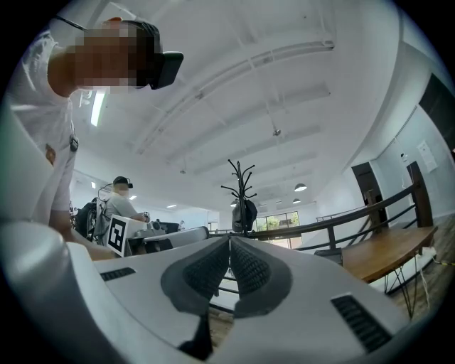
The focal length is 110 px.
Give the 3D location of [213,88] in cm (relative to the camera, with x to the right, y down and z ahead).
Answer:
(-36.3, -234.4, 207.9)

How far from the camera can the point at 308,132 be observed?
3489mm

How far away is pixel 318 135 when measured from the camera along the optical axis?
3.547m

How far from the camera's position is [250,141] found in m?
4.106

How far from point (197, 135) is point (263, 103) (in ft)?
7.930

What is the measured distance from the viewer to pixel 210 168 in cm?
548.1

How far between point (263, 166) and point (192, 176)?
4.011 metres

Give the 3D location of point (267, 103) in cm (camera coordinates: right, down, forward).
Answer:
(113.1, -228.8, 254.7)

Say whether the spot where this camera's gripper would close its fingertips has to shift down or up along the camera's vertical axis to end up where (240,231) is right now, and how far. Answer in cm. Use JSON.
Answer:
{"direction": "down", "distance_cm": 45.8}

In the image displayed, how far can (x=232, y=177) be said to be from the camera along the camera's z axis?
6.460 m

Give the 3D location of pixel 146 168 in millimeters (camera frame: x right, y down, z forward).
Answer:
(-4034, -776, 4591)

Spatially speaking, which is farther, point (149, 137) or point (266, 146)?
point (266, 146)

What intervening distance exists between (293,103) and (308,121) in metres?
1.264

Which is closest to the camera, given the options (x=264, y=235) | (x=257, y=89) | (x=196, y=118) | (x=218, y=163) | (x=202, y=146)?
(x=264, y=235)

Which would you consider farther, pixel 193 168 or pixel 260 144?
pixel 193 168

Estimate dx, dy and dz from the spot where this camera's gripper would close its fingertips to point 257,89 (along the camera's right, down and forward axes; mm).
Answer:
(792, -2566, 2131)

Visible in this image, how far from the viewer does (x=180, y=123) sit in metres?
3.082

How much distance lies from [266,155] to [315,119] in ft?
8.590

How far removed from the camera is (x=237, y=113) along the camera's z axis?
9.679ft

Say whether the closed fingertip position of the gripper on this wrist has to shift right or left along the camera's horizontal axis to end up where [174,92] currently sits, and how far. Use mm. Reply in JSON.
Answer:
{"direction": "left", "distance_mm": 1323}

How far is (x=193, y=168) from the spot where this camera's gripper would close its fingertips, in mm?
5760

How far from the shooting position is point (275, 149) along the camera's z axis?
4.508 m

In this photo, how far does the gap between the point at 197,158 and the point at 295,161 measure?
505.5 cm

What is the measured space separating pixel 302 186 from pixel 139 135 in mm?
6912

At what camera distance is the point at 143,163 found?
4233mm

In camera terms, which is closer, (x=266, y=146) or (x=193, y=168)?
(x=266, y=146)

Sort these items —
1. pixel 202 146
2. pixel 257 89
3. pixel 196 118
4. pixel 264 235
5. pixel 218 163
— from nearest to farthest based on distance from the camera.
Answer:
pixel 264 235, pixel 257 89, pixel 196 118, pixel 202 146, pixel 218 163
